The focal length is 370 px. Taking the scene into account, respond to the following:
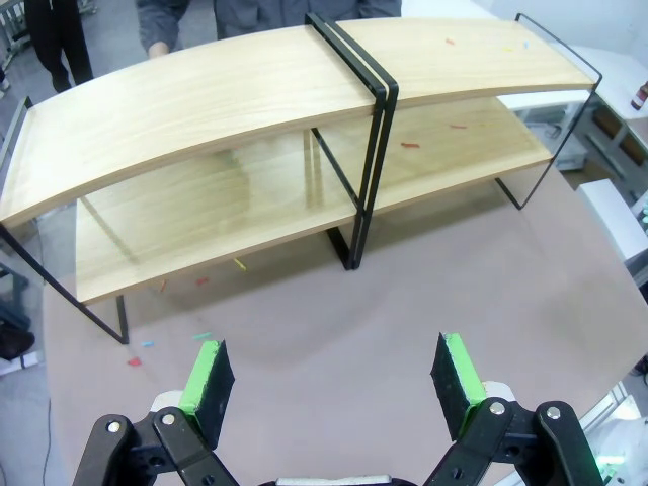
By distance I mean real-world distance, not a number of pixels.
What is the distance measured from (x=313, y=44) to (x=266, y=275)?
374 millimetres

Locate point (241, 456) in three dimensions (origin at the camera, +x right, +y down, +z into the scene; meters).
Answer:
(-0.119, 0.300, 0.464)

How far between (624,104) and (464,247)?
134.5 centimetres

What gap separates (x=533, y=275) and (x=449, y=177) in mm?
288

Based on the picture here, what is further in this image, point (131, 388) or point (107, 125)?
point (131, 388)

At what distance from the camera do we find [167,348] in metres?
0.538

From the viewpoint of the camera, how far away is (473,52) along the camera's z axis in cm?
41.6

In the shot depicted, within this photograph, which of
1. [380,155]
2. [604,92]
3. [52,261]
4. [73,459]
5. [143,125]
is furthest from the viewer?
[52,261]

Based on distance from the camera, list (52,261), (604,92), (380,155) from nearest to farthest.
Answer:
(380,155), (604,92), (52,261)

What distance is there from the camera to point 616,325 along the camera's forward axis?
0.582 meters

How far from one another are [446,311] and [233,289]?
1.177 feet

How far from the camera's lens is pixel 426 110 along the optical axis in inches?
24.18

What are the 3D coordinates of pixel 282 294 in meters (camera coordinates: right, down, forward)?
(-0.067, 0.075, 0.597)

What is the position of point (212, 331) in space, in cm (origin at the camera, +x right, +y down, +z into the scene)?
(-17.8, 13.3, 55.9)

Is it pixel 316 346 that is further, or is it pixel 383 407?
pixel 316 346

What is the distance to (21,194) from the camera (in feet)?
0.884

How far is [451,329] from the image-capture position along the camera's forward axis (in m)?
0.577

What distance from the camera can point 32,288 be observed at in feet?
4.609

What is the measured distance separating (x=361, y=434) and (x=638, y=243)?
1.496 m

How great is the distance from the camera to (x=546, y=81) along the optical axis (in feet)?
1.310

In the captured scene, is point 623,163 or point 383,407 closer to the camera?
point 383,407

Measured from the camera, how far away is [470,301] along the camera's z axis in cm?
60.4

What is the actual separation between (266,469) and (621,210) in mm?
1686
